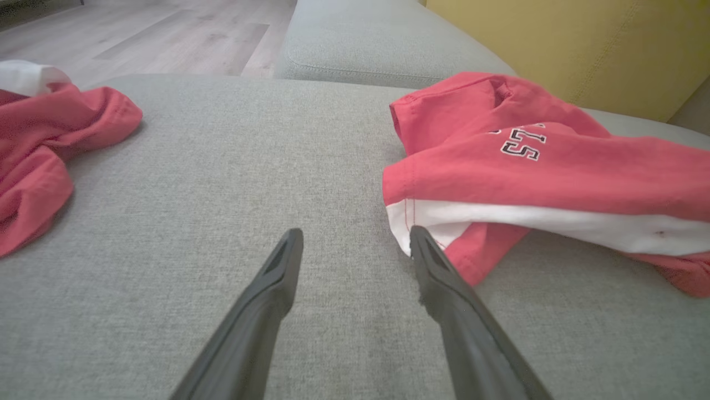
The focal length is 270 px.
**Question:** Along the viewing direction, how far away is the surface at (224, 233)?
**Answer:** 160mm

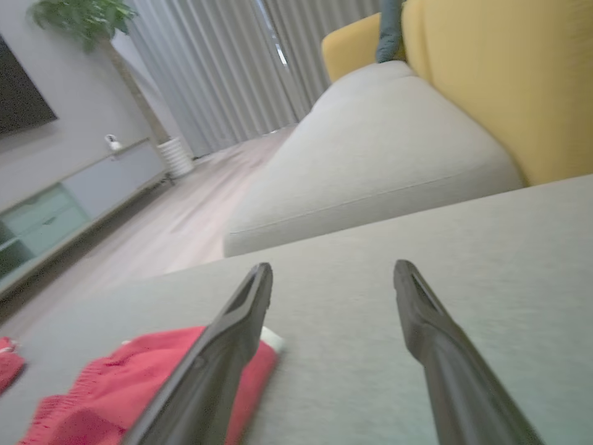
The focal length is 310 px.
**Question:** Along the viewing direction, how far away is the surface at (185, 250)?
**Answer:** 1571mm

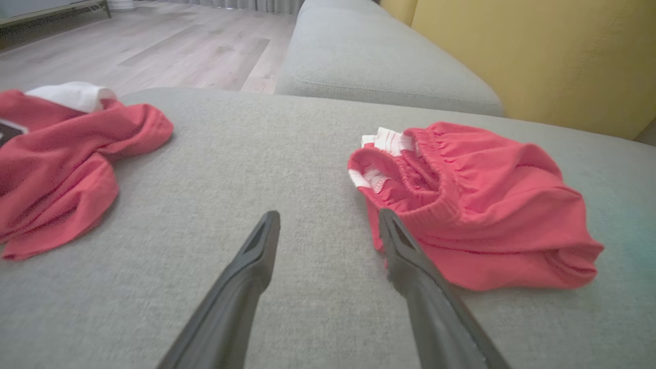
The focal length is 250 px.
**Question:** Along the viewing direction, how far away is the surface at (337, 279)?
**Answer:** 161mm

